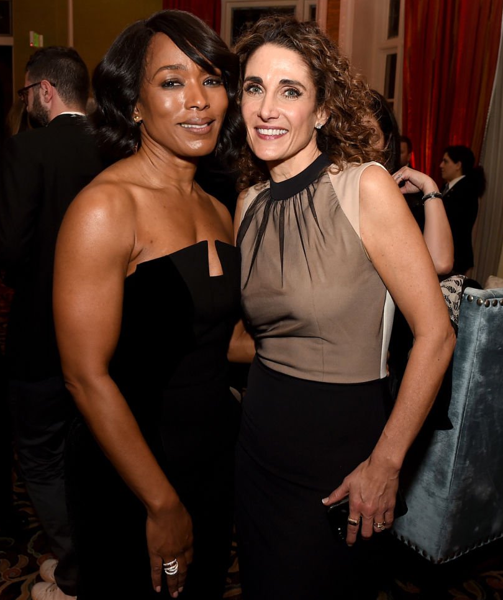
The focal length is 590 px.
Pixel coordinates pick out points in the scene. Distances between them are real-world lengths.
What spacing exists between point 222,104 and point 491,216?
15.2ft

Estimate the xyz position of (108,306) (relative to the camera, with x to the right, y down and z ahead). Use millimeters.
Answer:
(-289, 13, 1195)

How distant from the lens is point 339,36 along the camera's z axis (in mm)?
6085

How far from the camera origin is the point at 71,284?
3.85 feet

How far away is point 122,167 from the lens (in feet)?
4.49

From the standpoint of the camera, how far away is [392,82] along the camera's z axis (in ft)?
21.3

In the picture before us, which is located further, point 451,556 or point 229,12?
point 229,12

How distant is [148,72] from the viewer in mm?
1384

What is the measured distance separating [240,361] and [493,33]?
4.87 m

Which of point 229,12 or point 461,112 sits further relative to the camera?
point 229,12

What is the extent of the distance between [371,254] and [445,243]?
113 centimetres

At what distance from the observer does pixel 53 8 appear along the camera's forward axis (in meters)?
7.53

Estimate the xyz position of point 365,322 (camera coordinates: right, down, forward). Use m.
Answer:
(0.26, 0.05, 1.33)

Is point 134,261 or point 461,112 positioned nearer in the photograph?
point 134,261

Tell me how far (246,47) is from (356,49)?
5233 millimetres

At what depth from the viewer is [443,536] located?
1.88 m

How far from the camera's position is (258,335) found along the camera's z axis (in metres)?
1.49

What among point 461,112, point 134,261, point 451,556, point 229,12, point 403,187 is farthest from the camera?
point 229,12

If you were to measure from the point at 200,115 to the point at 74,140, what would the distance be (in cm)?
87

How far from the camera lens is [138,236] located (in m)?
1.27

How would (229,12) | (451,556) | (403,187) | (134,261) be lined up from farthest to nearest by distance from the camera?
(229,12) → (403,187) → (451,556) → (134,261)

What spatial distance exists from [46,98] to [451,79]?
4.44 meters

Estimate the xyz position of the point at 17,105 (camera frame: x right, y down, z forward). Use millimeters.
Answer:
(-1026, -852, 2583)
